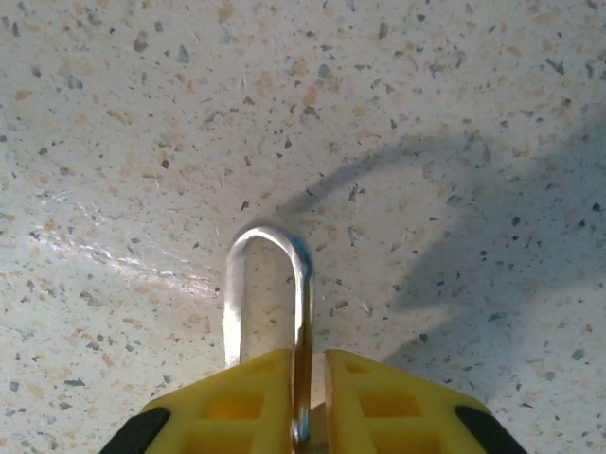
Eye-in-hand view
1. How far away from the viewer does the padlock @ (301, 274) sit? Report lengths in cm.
about 9.9 centimetres
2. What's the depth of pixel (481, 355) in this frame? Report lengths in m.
about 0.107 metres
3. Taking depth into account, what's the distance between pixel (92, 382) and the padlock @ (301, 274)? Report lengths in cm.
about 7.1 centimetres
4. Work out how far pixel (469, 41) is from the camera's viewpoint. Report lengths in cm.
about 8.5 centimetres
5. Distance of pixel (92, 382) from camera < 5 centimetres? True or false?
false
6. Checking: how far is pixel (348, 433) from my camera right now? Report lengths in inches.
about 2.2 inches
